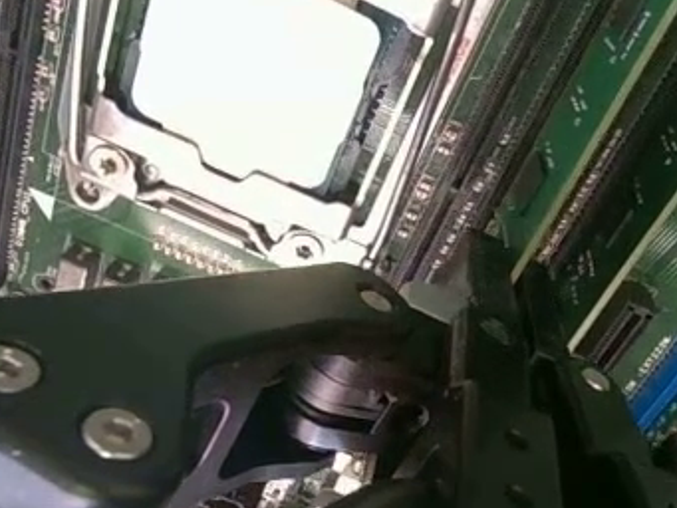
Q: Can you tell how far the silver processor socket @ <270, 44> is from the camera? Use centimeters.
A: Somewhere near 15.8 centimeters.
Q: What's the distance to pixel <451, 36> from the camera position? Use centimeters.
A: Roughly 15.3 centimeters.
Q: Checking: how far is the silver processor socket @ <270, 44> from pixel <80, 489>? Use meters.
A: ~0.108 meters
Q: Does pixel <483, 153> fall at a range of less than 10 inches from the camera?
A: Yes.
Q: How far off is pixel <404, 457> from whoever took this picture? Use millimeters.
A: 115 millimeters or so.
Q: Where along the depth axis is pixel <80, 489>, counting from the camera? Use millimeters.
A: The camera is 70 millimeters from pixel <80, 489>.
